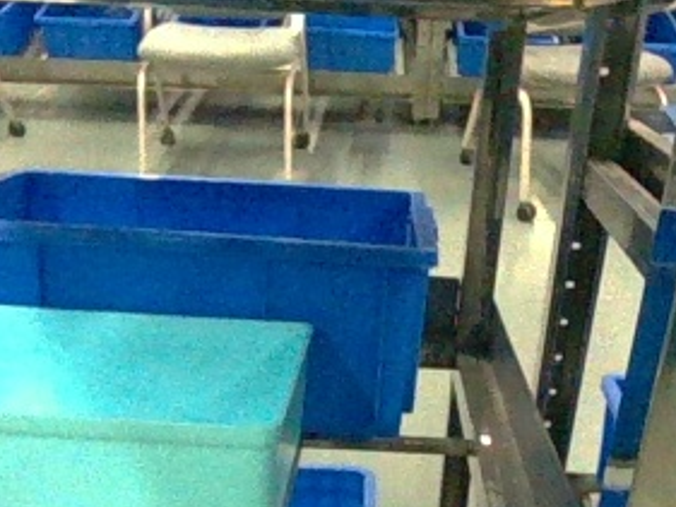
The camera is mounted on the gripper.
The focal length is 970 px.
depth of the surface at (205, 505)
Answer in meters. 0.593
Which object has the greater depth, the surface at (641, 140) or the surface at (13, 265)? surface at (641, 140)
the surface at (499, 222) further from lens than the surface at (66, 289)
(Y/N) Y
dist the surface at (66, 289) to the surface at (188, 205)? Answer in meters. 0.327
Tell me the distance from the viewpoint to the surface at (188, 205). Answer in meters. 1.146
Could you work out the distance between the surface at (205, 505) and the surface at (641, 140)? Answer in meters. 0.600
